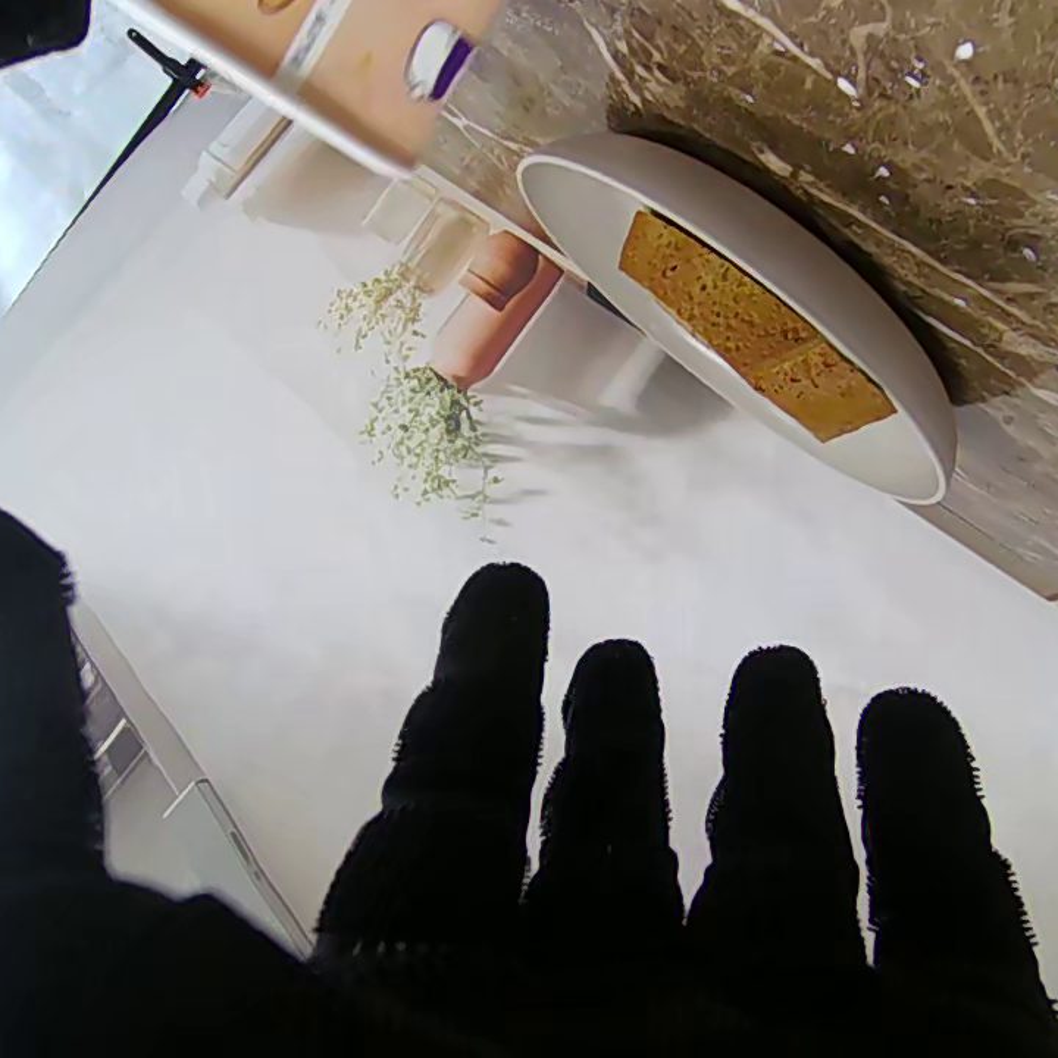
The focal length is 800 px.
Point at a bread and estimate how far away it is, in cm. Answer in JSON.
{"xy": [711, 296], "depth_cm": 32.4}
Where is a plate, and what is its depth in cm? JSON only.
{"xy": [607, 174], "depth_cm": 28.5}
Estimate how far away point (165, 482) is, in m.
0.917
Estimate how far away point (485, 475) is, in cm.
77.6
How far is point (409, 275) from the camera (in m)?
0.855
